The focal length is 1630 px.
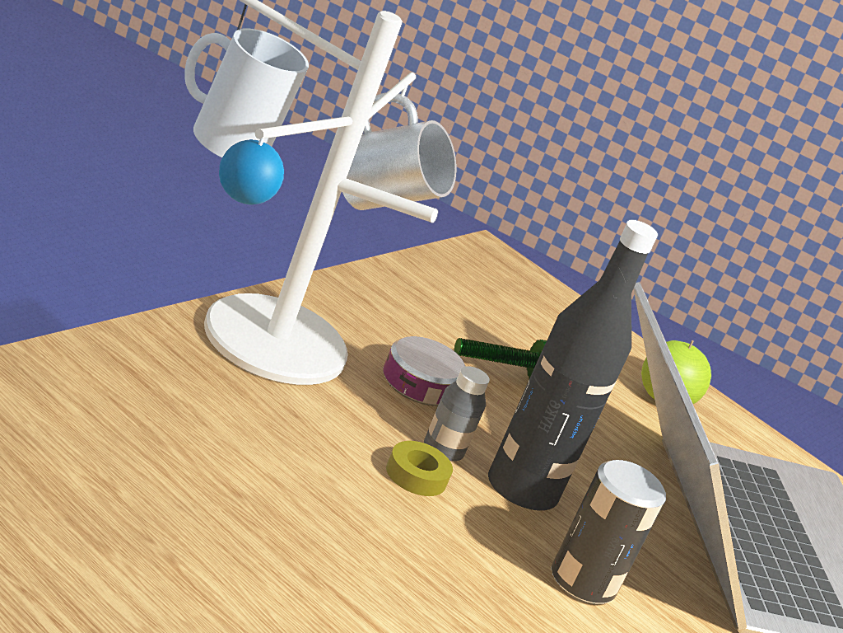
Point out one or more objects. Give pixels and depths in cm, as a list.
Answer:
- laptop (761, 513): 171.4 cm

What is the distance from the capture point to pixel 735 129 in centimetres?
417.3

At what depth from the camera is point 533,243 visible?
4.50m

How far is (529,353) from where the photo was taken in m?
1.80

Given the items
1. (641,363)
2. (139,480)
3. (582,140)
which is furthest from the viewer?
(582,140)

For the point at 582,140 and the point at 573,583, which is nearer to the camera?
the point at 573,583

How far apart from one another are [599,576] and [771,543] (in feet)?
0.91

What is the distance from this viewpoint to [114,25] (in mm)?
4791

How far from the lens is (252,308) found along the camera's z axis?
1.71 m

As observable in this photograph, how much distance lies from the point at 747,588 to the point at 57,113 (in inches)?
118.63

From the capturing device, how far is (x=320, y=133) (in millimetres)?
4642

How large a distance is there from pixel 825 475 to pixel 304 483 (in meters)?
0.66

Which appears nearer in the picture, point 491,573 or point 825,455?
point 491,573

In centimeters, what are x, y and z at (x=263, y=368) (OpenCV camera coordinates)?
(-15.8, 5.2, 162.0)

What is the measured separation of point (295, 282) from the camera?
5.397 feet

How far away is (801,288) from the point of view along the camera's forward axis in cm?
424.2

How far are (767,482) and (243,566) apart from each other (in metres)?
0.67

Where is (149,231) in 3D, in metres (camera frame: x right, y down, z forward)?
(-0.641, -0.201, 3.831)
